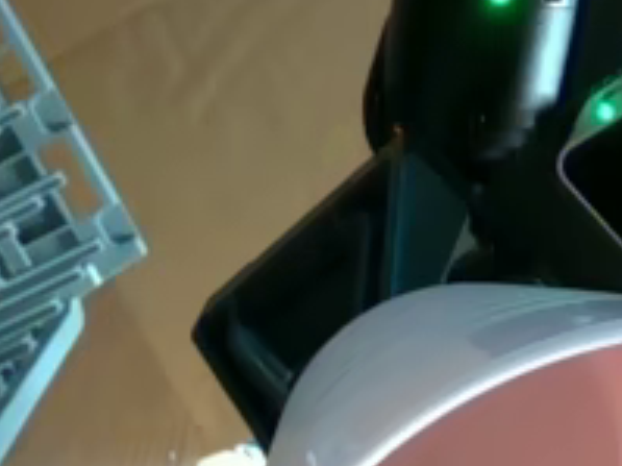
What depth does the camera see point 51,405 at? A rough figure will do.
73 centimeters
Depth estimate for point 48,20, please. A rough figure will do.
87 centimeters
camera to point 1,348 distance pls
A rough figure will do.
60 centimeters
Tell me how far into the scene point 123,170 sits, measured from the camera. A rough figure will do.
91 centimeters
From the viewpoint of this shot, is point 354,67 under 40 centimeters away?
no
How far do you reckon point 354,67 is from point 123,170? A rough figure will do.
23 centimeters
